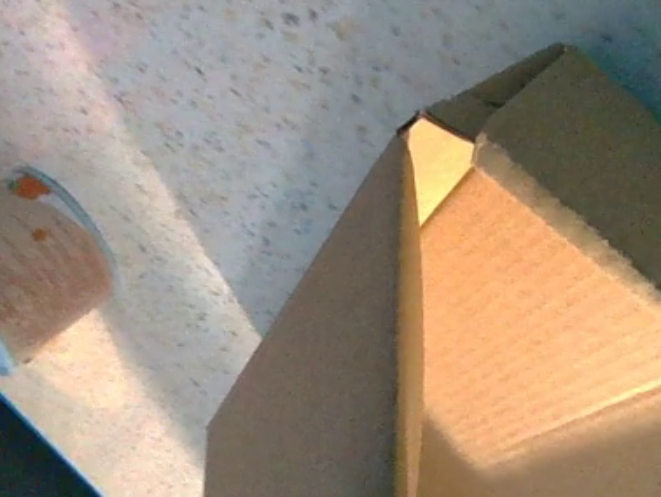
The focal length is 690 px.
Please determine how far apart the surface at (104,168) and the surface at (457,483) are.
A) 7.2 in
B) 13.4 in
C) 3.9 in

A)

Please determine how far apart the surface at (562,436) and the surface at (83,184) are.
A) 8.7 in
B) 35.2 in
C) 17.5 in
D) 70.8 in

A)

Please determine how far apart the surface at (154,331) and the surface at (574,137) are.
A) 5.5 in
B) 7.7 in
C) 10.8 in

C)

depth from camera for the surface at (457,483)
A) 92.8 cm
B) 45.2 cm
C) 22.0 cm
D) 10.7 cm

C)

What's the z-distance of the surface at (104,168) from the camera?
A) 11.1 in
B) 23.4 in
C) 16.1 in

A)

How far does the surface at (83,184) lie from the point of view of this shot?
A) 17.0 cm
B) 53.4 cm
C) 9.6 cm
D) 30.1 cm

D)

